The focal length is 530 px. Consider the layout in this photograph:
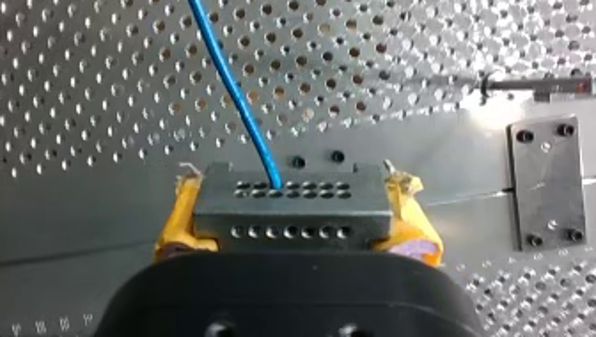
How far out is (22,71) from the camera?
397 mm

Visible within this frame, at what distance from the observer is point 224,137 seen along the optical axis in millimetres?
406

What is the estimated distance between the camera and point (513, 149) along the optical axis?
1.326 feet

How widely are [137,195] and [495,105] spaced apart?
0.928ft

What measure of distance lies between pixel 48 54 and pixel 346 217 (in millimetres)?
356

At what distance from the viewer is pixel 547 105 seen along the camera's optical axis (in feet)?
1.320

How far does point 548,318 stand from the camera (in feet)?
1.405

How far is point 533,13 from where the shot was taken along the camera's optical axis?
1.289ft

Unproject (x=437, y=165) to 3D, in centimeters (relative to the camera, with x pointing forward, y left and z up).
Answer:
(41.0, -10.7, 0.2)

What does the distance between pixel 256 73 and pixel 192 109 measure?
2.19 inches

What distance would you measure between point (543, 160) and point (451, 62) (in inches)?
4.00

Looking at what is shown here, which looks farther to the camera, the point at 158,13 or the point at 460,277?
the point at 460,277

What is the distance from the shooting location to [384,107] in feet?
1.325

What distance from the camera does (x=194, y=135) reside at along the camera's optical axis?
0.405 metres

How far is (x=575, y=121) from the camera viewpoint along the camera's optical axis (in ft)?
1.309

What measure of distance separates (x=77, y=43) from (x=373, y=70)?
8.76 inches

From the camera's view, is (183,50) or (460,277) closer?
(183,50)

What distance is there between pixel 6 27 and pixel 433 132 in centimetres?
32.9

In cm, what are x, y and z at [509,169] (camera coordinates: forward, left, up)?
(41.1, -16.3, -0.1)

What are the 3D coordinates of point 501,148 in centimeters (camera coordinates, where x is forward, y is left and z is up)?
(40.8, -15.5, 1.6)
